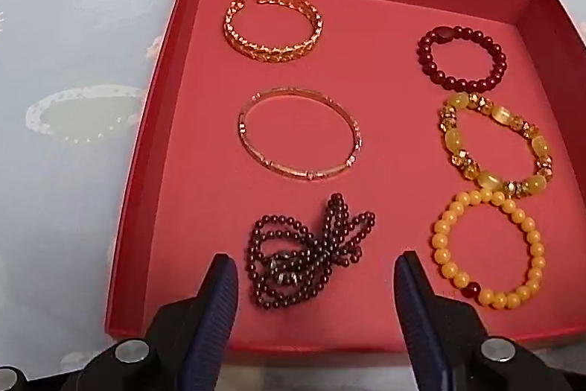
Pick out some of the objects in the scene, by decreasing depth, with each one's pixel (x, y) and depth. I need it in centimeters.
- dark red beaded bracelet: [439, 34]; 28.8 cm
- yellow beaded bracelet: [469, 168]; 23.1 cm
- yellow beaded bracelet: [449, 269]; 19.6 cm
- black beaded bracelet: [287, 278]; 18.1 cm

